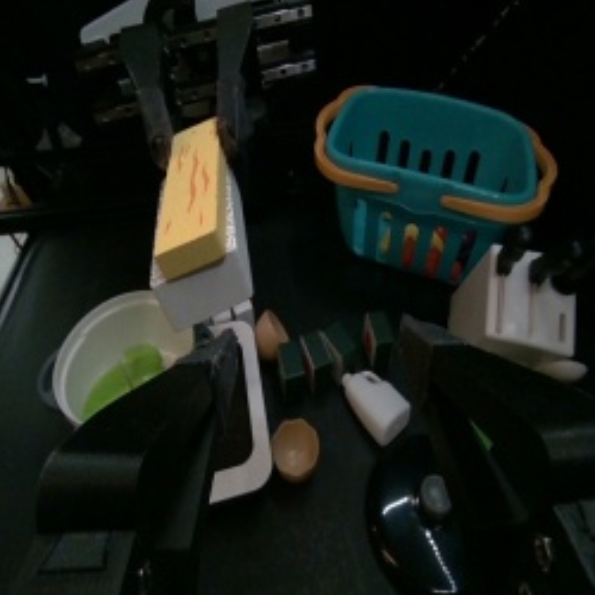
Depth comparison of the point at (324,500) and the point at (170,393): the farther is the point at (324,500).
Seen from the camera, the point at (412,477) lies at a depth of thirty-four centimetres.
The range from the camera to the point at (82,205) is fifty-seven centimetres.
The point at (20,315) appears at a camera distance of forty-five centimetres.
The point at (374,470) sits thirty-five centimetres from the camera.
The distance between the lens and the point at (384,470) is thirty-five centimetres.
